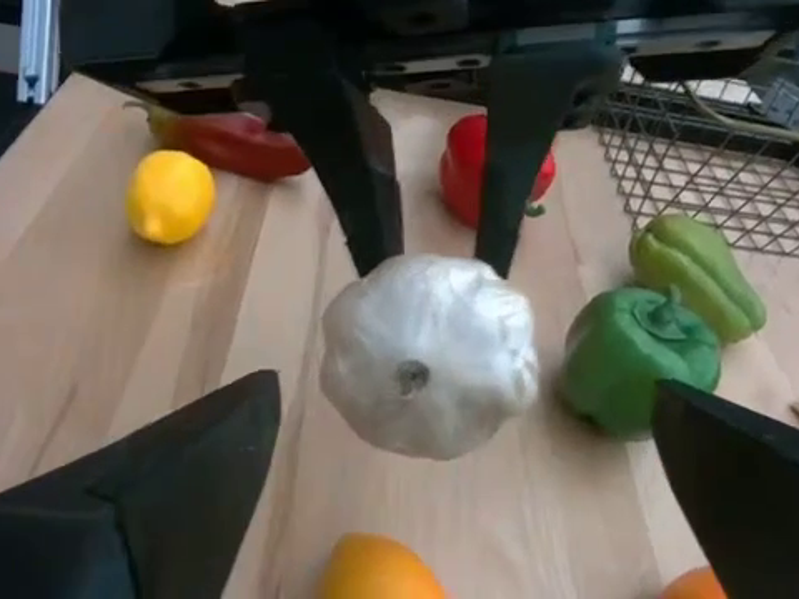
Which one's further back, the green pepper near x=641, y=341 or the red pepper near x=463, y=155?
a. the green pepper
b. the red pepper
b
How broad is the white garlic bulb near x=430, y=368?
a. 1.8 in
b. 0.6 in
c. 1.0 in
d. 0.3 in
a
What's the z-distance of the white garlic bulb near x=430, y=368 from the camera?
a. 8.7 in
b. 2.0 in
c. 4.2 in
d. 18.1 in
c
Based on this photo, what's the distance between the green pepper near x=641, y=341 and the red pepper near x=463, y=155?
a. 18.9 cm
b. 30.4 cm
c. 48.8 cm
a
